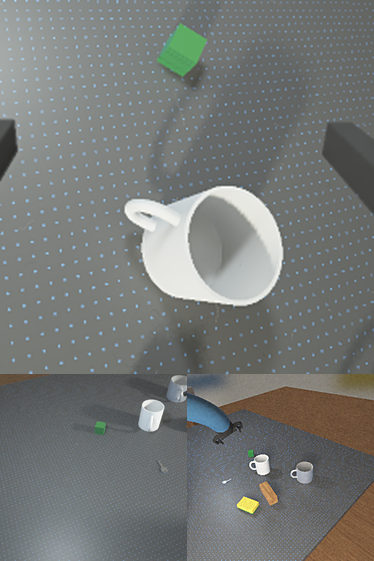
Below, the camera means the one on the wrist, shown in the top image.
pixel column 261, row 96-the mug @ column 215, row 243 closer to camera	the mug @ column 215, row 243
pixel column 65, row 227 camera depth	0.375m
sensor-to-cube @ column 182, row 50 distance	0.422m
